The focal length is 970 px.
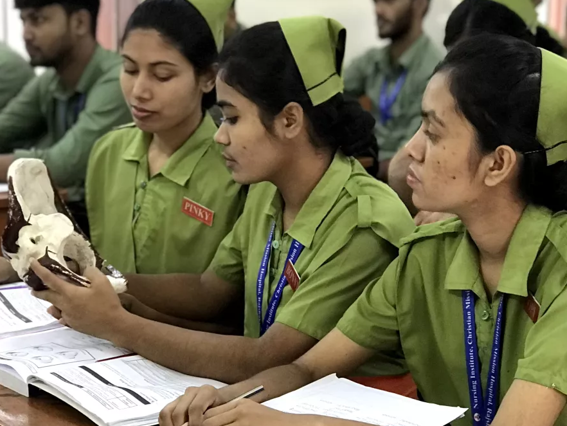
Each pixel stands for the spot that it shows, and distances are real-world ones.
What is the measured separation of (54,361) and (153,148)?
2.55 feet

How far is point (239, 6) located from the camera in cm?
517

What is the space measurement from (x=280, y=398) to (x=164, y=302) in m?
0.68

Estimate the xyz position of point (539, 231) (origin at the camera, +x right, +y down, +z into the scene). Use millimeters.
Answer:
(347, 25, 1324)

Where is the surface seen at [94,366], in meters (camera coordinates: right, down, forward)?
(-0.29, 0.23, 1.45)

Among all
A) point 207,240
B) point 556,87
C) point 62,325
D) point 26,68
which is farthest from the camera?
point 26,68

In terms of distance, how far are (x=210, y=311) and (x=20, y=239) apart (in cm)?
51

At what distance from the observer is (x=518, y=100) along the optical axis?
1.29 meters

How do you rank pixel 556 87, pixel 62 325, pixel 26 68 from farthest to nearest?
1. pixel 26 68
2. pixel 62 325
3. pixel 556 87

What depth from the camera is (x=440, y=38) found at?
19.5ft

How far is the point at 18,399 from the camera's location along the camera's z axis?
138cm

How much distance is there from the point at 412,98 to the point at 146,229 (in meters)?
2.49

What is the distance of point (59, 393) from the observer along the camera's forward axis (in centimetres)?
134

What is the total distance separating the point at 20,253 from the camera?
1.52m

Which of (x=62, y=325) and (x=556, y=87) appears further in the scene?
(x=62, y=325)

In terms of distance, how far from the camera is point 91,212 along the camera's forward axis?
2.25m

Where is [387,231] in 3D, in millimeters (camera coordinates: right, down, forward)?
(174, 32, 1627)

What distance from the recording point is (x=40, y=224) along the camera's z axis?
5.08 ft

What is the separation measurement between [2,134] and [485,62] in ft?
8.54

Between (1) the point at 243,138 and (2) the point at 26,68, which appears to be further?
(2) the point at 26,68

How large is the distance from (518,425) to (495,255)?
289 millimetres

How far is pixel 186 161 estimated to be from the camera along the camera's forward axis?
2079 millimetres

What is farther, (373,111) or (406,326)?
(373,111)
